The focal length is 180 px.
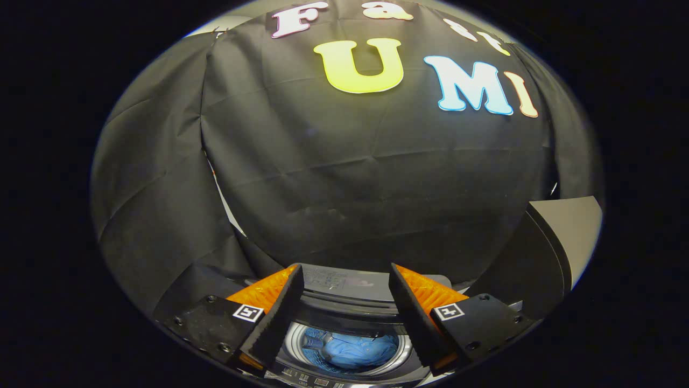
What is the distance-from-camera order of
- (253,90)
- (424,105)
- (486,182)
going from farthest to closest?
(486,182) → (424,105) → (253,90)

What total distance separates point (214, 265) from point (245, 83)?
765mm

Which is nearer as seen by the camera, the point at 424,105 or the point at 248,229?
the point at 424,105

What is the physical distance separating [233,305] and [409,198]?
69.1 centimetres

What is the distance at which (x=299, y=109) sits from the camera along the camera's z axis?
514mm

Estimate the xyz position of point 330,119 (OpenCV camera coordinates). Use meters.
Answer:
(-0.064, -0.322, 0.548)

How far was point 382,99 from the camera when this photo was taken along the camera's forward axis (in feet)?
1.730

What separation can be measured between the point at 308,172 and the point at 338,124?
221 mm

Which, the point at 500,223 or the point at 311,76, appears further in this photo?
the point at 500,223

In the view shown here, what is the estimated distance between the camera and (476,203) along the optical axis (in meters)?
0.651

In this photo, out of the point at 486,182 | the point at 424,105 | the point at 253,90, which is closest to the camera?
the point at 253,90

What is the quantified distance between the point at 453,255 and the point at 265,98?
3.880 ft

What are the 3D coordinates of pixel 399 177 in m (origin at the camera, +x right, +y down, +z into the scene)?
(0.190, -0.105, 0.644)

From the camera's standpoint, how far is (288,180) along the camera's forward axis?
0.599m

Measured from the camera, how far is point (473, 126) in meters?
0.508

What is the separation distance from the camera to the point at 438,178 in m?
0.635

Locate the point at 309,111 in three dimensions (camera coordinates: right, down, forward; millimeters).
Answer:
(-138, -353, 525)

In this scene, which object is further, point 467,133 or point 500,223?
point 500,223

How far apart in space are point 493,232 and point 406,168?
0.653 m

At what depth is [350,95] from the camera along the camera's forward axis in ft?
1.703

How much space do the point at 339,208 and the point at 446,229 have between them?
51.0cm

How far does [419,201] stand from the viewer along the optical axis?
0.683m

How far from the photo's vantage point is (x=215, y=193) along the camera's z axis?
497mm
